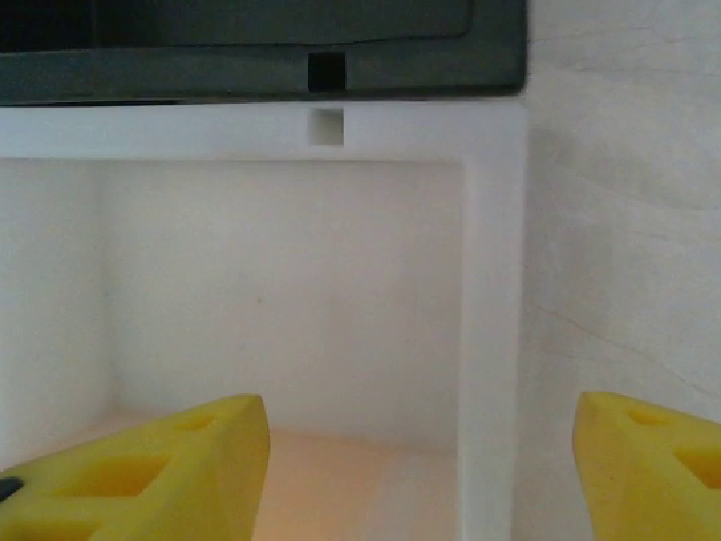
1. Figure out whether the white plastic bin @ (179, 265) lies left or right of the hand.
I'm going with left.
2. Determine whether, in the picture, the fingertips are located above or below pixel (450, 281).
The fingertips appear below pixel (450, 281) in the picture.
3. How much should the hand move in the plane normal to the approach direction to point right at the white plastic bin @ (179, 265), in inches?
Go 3.5 in to the left and 1.1 in down.
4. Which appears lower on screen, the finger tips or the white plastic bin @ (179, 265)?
In the picture, the finger tips appear lower than the white plastic bin @ (179, 265).
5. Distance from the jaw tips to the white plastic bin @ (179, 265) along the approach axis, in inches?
Roughly 3.9 in ahead of the tips.
